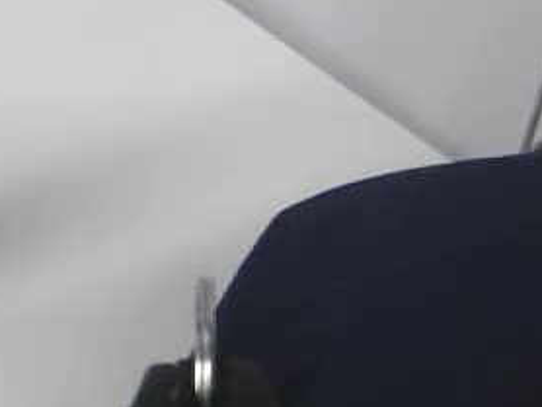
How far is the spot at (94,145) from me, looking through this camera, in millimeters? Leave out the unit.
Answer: 566
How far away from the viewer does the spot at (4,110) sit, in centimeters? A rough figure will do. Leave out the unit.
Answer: 59
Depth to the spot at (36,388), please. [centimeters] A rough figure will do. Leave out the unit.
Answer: 42
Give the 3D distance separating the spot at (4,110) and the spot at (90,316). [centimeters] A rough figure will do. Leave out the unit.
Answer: 19
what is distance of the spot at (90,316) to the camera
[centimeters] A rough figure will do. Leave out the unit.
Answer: 46
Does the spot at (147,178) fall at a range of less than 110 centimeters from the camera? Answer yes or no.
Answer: Yes.
